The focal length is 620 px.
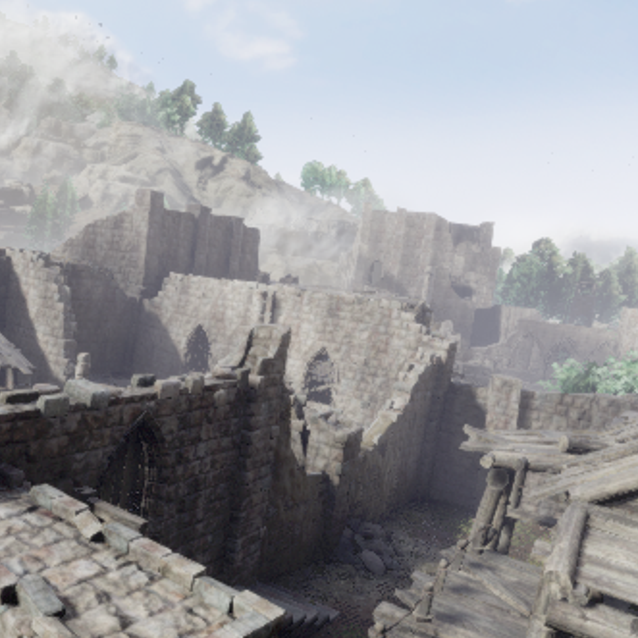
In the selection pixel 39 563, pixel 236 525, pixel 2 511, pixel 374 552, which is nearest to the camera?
pixel 39 563

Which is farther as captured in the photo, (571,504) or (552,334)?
(552,334)

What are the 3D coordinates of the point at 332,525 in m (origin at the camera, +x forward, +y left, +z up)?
(20.68, -0.34, -6.98)

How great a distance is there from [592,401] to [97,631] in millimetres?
26680

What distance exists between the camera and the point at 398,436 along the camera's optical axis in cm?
2620

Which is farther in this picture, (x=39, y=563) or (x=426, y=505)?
(x=426, y=505)

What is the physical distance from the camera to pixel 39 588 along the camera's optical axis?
19.9ft

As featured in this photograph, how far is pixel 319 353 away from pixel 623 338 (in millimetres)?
54290

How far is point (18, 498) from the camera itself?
8659mm

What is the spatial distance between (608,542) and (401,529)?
15.2m

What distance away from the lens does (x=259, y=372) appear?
15.5 meters

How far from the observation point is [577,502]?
1179 centimetres

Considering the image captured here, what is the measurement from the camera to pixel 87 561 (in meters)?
7.20

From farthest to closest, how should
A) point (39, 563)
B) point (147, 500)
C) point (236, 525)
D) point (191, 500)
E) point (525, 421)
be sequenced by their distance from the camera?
point (525, 421) > point (236, 525) > point (191, 500) > point (147, 500) > point (39, 563)

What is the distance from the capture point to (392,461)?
2593 cm

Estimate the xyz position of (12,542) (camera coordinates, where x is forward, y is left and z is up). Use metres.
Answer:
(7.32, 3.90, -2.86)

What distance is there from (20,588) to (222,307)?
1161 inches

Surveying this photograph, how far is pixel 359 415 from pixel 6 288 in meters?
19.0

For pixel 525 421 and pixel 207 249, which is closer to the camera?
pixel 525 421

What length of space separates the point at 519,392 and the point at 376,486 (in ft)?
28.2

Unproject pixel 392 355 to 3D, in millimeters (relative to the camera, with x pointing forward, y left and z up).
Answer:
(30444, -3336, -1883)

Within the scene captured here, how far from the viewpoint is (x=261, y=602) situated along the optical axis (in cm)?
664

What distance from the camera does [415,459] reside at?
93.9 feet
